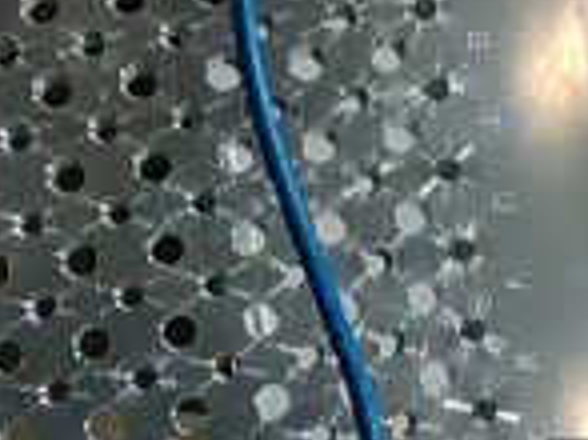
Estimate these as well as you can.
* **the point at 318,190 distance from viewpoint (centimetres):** 29.2
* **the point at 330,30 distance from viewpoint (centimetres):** 29.8
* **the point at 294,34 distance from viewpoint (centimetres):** 29.7
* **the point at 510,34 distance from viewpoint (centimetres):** 30.0
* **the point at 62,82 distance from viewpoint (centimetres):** 29.5
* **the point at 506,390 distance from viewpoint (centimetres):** 28.8
